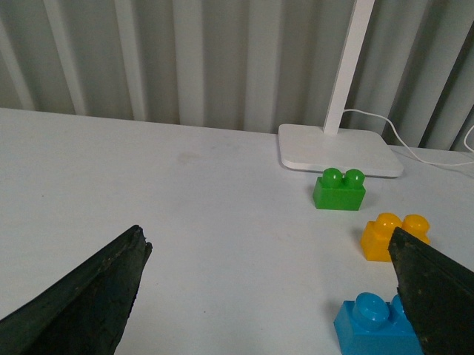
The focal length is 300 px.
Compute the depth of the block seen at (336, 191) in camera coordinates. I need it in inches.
The depth is 17.1 inches.
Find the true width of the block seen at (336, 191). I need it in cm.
Best guess: 7.3 centimetres.
